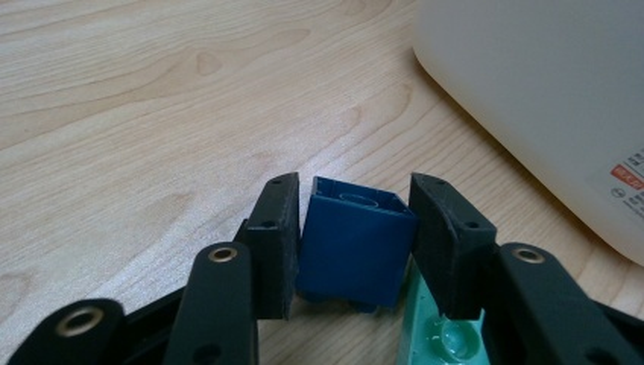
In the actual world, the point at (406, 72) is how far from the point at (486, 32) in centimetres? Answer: 5.1
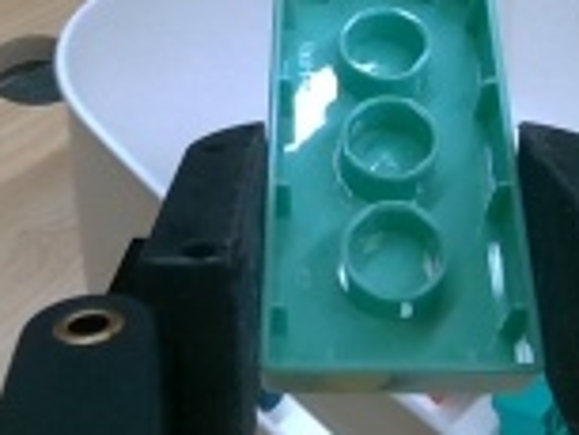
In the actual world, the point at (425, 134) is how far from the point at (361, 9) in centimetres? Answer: 3.0
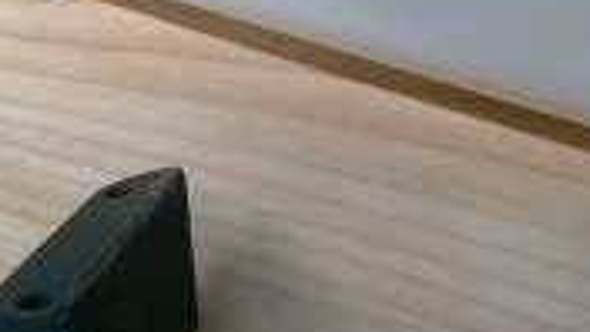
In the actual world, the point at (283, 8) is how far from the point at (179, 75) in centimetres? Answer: 2.6
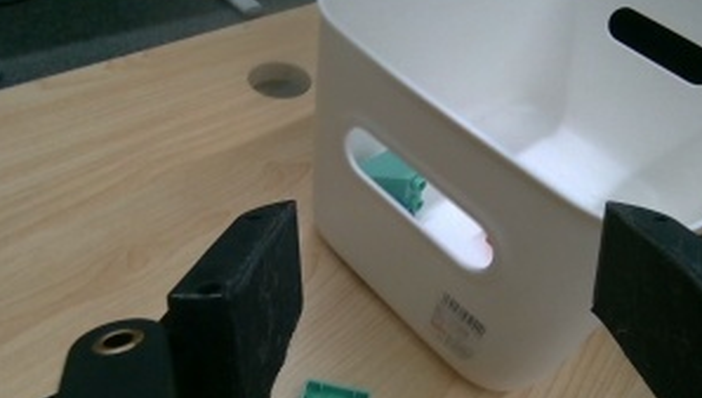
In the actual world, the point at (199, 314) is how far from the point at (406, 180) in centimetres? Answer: 24.7
